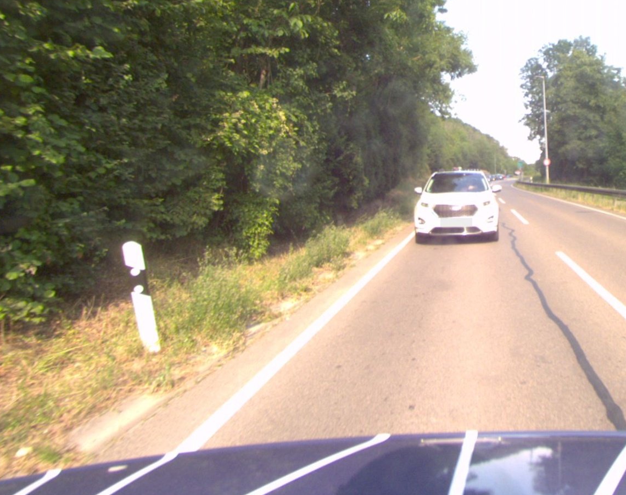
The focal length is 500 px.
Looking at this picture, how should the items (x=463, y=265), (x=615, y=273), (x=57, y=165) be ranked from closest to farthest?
(x=57, y=165) < (x=615, y=273) < (x=463, y=265)

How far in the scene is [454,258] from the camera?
976cm

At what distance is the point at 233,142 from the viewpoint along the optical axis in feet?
25.7

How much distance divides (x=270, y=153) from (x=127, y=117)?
124 inches

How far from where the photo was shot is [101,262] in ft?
24.3

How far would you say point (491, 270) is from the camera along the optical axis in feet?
27.4

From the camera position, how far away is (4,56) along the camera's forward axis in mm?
4751

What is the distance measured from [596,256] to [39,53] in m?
8.69

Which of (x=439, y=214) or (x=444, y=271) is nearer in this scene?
(x=444, y=271)

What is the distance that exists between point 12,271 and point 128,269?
2034mm

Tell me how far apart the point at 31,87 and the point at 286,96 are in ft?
16.8

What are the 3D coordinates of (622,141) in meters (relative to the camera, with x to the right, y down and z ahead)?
(23.96, -7.94, 33.65)

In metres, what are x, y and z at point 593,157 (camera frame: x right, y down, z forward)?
(24.80, -7.66, 39.49)

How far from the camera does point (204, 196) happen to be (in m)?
7.91

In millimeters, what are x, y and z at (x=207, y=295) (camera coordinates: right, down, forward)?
(-991, 488, 6048)

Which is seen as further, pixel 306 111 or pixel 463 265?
pixel 306 111

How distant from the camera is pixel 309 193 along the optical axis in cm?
1180

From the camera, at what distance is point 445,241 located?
1214 cm

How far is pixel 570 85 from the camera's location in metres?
48.0

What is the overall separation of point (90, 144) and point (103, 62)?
3.04 feet

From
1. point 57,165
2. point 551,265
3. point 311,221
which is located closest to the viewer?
point 57,165

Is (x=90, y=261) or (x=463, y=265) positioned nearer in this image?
(x=90, y=261)

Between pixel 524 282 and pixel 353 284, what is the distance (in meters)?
2.70
